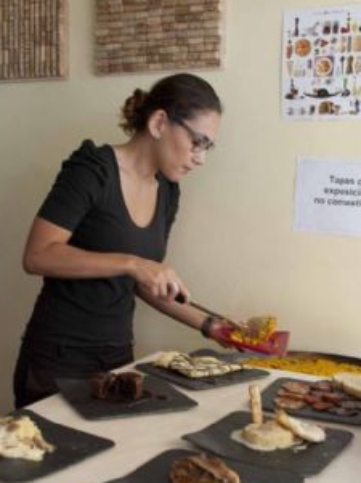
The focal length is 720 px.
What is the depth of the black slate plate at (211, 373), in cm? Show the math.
Edges: (137, 365), (269, 375)
Real size ≈ 34.7 cm
Size in pixels = sqrt((269 - 137)^2 + (375 - 365)^2) = 132 px
Depth = focal length * real size / size in pixels = 720 * 34.7 / 132 = 189.3 cm
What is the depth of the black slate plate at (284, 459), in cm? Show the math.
Edges: (191, 432), (335, 458)
Real size ≈ 28.4 cm
Size in pixels = sqrt((335 - 191)^2 + (458 - 432)^2) = 146 px
Depth = focal length * real size / size in pixels = 720 * 28.4 / 146 = 140.1 cm
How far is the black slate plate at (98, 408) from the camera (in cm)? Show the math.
Edges: (64, 401), (185, 393)
Real size ≈ 27.5 cm
Size in pixels = sqrt((185 - 64)^2 + (401 - 393)^2) = 121 px
Depth = focal length * real size / size in pixels = 720 * 27.5 / 121 = 163.6 cm
